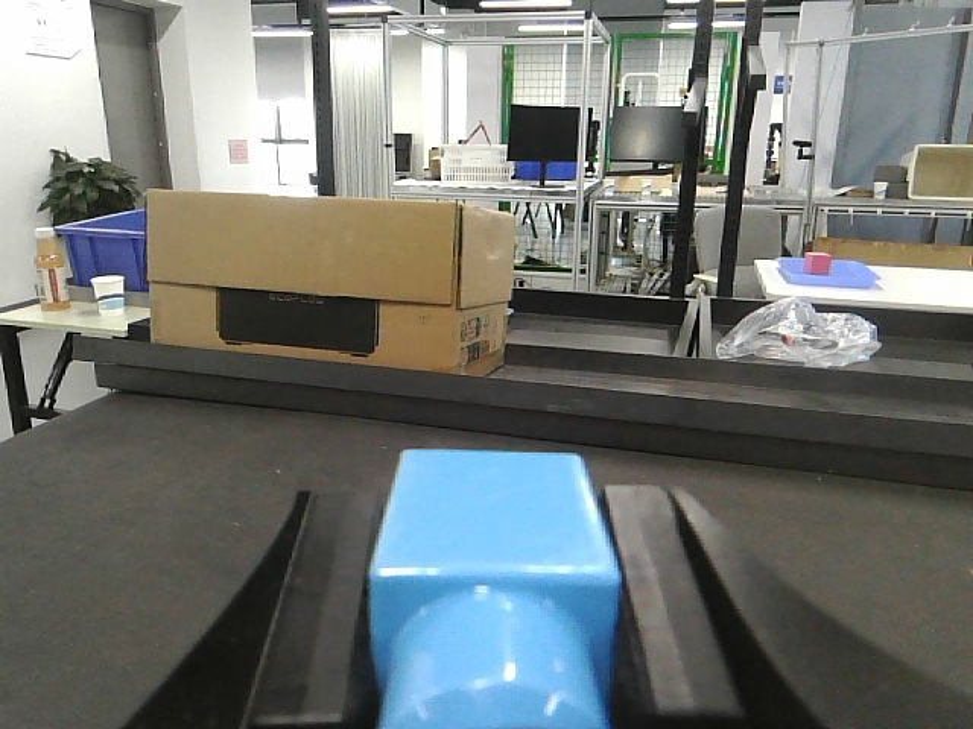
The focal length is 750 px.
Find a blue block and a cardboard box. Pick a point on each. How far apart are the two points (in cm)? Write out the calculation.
Blue block: at (496, 555), depth: about 8.7 cm
Cardboard box: at (327, 283), depth: about 99.7 cm
Gap in the image plane: about 22.9 cm
Depth gap = 99.7 - 8.7 = 91.0 cm
Total distance = sqrt(gap in the image plane^2 + depth gap^2) = sqrt(22.9^2 + 91.0^2) = 93.8 cm
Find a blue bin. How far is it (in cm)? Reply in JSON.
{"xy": [99, 246], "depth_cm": 172.7}
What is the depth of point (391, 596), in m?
0.083
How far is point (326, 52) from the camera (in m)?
1.888
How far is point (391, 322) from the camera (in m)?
0.989
